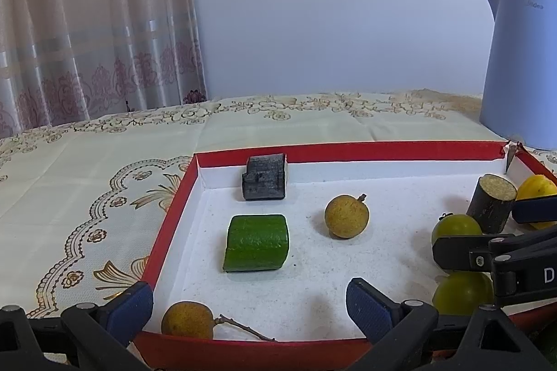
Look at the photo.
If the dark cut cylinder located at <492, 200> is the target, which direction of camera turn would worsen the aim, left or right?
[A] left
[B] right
A
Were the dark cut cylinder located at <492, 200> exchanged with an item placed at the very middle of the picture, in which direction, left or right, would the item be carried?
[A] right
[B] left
A
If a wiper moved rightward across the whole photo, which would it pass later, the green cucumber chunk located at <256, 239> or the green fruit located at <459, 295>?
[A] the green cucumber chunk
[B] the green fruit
B
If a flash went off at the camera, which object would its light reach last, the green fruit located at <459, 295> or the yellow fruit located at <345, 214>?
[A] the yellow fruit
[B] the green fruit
A
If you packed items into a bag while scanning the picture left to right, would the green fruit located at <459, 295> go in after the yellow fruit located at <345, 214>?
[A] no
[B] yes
B
